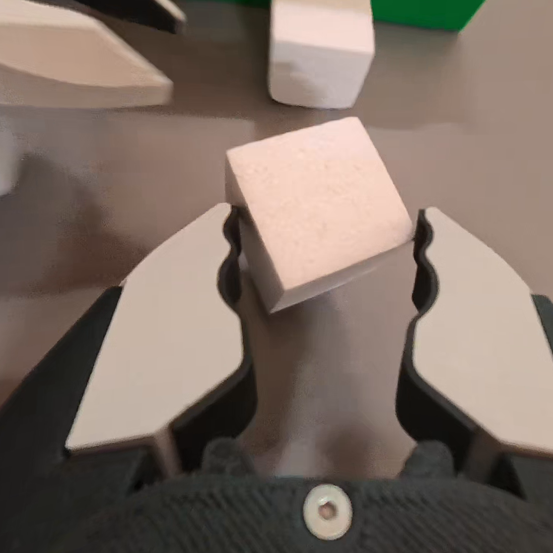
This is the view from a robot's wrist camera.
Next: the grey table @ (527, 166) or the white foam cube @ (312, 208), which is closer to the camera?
the white foam cube
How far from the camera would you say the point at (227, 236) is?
approximately 0.114 m
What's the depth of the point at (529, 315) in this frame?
approximately 0.081 m
